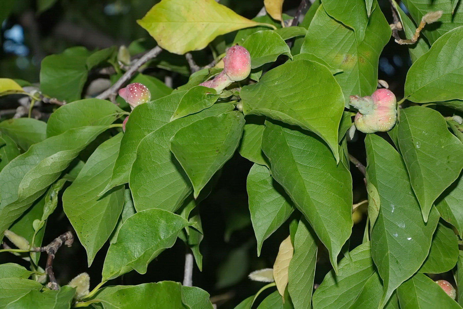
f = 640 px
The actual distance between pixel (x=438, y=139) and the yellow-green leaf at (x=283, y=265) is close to 15.4 cm.
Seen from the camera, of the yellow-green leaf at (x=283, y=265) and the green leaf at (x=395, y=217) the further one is the yellow-green leaf.
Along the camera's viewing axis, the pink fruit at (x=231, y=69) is 40.8 cm out.
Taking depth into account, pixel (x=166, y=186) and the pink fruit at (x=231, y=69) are 8.4 cm apart.
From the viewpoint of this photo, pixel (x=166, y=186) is 40.2 cm away.
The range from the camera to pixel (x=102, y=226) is 43.5 cm.
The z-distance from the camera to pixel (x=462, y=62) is 40.7 cm.
